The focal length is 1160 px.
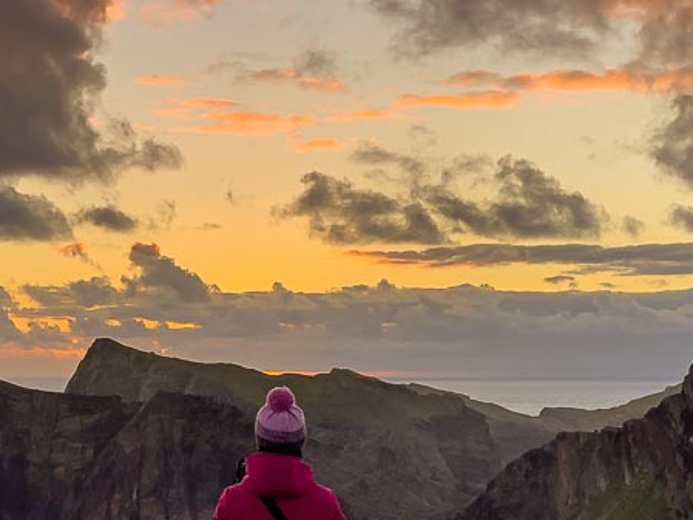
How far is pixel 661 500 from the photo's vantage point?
74954mm

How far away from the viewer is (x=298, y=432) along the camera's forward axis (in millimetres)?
6339

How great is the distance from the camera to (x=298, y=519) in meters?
6.36

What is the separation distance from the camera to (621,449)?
81.6 meters

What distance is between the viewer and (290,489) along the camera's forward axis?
20.8ft

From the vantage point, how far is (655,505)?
2961 inches

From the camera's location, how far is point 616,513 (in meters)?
78.7

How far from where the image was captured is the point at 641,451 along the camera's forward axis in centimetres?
7928
